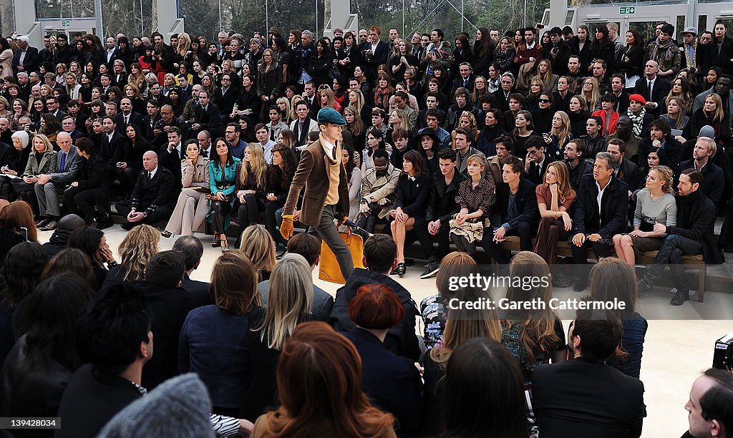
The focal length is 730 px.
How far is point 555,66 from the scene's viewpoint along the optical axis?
34.2 ft

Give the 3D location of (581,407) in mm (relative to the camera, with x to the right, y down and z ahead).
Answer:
(784, 688, 2662)

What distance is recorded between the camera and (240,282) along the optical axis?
3.22 m

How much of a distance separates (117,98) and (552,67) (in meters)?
7.02

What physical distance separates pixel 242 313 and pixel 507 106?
7.13m

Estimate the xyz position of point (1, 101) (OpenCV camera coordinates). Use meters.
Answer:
(-6.13, -1.96, 12.25)

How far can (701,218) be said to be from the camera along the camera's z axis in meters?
6.35

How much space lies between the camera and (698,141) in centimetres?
676

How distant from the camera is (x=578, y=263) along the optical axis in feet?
22.4

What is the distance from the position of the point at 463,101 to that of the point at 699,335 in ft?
15.6

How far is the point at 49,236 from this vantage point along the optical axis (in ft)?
30.1

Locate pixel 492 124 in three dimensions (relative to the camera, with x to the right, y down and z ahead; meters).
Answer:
(1.47, -1.10, 8.50)

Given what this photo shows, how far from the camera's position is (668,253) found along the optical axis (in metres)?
6.35

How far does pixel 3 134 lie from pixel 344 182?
7.35 meters

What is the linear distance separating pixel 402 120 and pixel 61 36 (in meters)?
9.98

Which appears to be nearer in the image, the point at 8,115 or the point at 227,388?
the point at 227,388

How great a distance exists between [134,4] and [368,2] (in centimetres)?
633

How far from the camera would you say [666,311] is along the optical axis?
6.10 m

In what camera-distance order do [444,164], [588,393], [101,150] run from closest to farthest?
[588,393] → [444,164] → [101,150]

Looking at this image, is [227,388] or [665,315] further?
[665,315]

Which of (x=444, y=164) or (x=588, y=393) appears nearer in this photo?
(x=588, y=393)

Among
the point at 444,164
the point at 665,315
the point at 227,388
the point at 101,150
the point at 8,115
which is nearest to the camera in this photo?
the point at 227,388

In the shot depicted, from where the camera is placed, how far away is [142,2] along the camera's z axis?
707 inches
